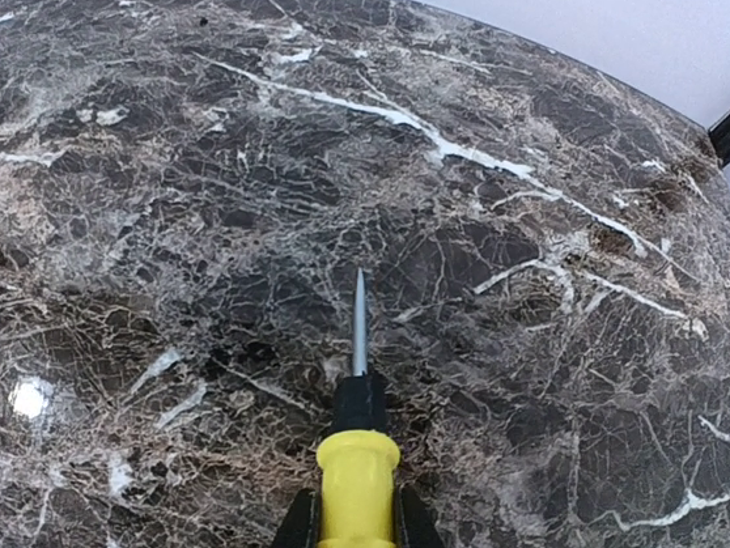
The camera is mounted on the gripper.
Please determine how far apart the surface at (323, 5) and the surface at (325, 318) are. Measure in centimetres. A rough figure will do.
About 21 cm, straight-line.
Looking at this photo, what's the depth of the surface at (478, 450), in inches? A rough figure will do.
That's 6 in.
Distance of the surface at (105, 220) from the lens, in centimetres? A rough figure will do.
The camera is 17 cm from the surface at (105, 220).
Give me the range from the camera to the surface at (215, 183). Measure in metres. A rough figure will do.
Maybe 0.18 m.
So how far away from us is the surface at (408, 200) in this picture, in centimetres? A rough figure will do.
Depth: 20 cm.
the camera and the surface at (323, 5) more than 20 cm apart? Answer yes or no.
Yes.
